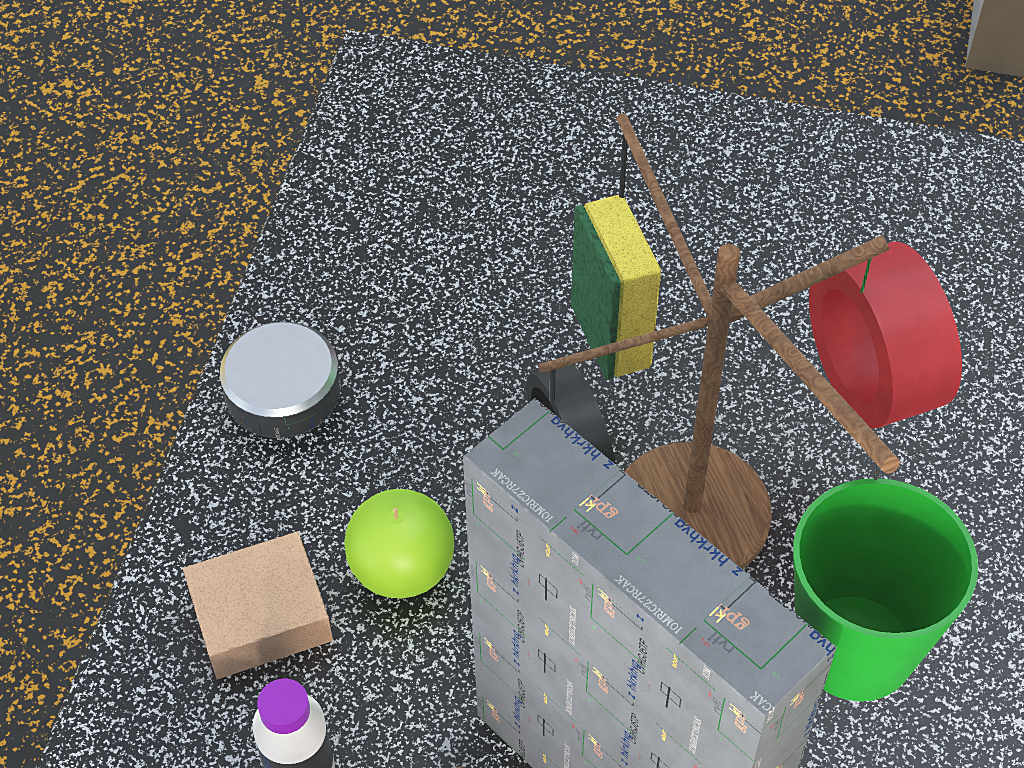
> Measure the can seen at (280,379) to the sponge seen at (614,283), straight line. A rough figure will do.
273 millimeters or so.
> Compute the depth of the cup seen at (880,580) in camera coordinates. A rough figure will do.
Roughly 935 millimeters from the viewpoint.
> How big is the depth gap between pixel (427,61) and pixel (219,586)? A rough figure will do.
Close to 331 millimeters.
> I want to know how far pixel (401,674) is from pixel (219,586). A rough figure will do.
Looks like 134 millimeters.
> checking depth order, pixel (360,213) or the sponge seen at (614,283) nearer the camera?
I'd say the sponge seen at (614,283).
> What is the true 3D distance from pixel (427,61) to the cup seen at (880,580)? A rough figure will do.
approx 726 millimeters
> which is nearer, pixel (852,405) or pixel (375,215)
The closer one is pixel (852,405).
